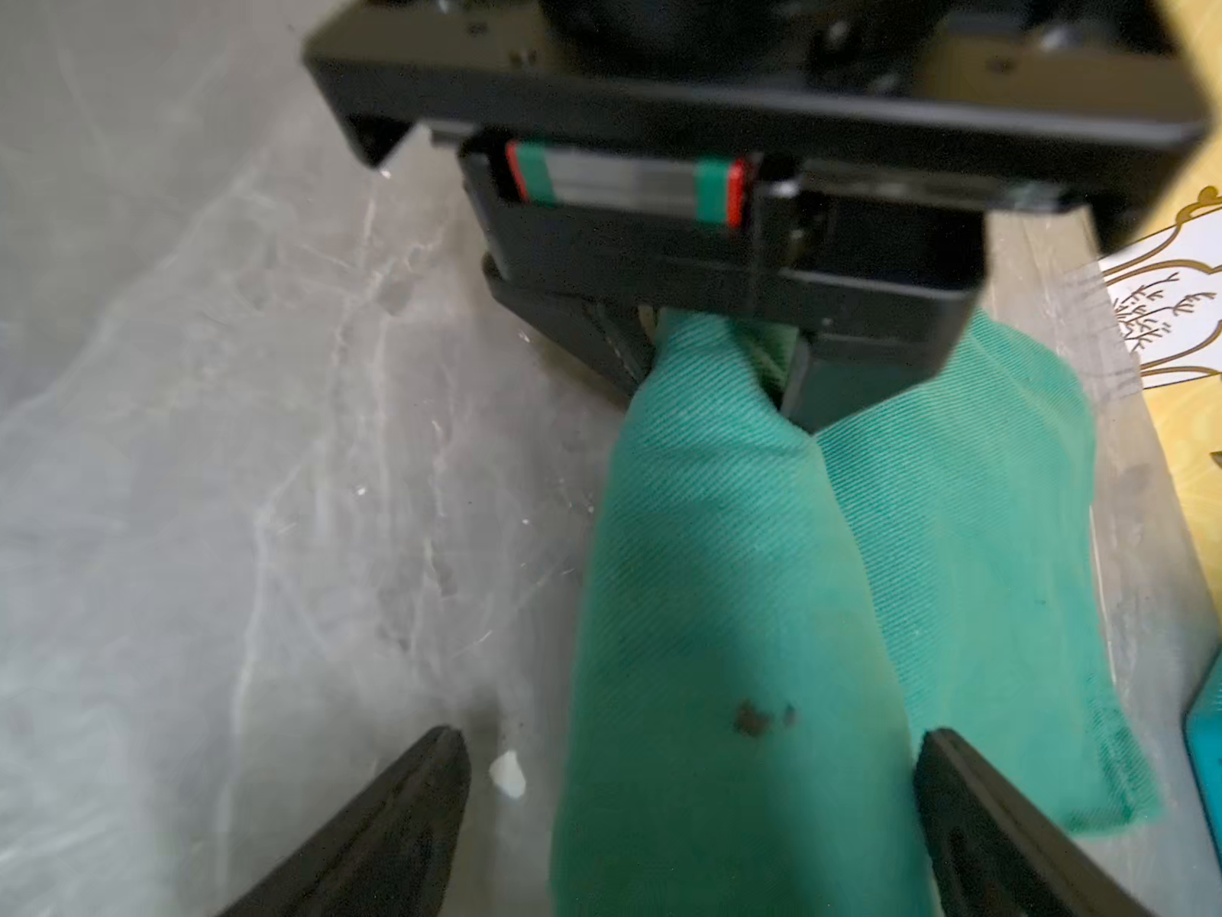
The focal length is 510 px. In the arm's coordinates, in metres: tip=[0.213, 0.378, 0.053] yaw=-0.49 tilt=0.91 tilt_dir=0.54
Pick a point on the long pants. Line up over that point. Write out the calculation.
Long pants: pixel (728, 595)
Spot straight below the gripper: (677, 753)
Error right in the image ≈ 0.003 m
Error up in the image ≈ 0.026 m
Image right, in the arm's axes = (cos(yaw), sin(yaw)) = (cos(-0.49), sin(-0.49)) = (0.882, -0.471)
Image up, in the arm's axes = (-sin(yaw), cos(yaw)) = (0.471, 0.882)
Move = error right * image right + error up * image up = 0.003 * (0.882, -0.471) + 0.026 * (0.471, 0.882) = (0.015, 0.022) m
New position = tip + move = (0.213, 0.378) + (0.015, 0.022) = (0.228, 0.400) m
Distance to move = sqrt(0.015^2 + 0.022^2) = 0.027 m
Lined up before moving (within 0.02 m)? 0.027 >= 0.02, so no
